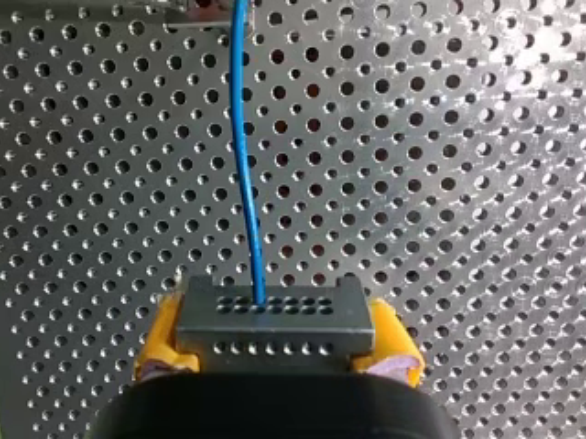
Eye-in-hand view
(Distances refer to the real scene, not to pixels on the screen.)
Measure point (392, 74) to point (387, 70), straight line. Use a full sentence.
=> The actual distance between point (392, 74) and point (387, 70) is close to 0.004 metres.
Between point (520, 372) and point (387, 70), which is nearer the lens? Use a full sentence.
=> The nearer to the camera, of point (387, 70) and point (520, 372), is point (387, 70).
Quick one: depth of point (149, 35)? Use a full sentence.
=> Relative to the camera, point (149, 35) sits at a depth of 0.321 metres.
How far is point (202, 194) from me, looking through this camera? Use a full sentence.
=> From where the picture was taken, point (202, 194) is about 0.346 metres away.
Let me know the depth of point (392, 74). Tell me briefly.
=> Measured from the camera, point (392, 74) is 0.325 metres away.
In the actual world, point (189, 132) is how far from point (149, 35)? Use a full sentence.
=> Taking depth into account, point (189, 132) and point (149, 35) are 0.059 metres apart.
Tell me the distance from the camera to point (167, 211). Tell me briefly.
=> Along the camera's viewing axis, point (167, 211) is 0.349 metres out.
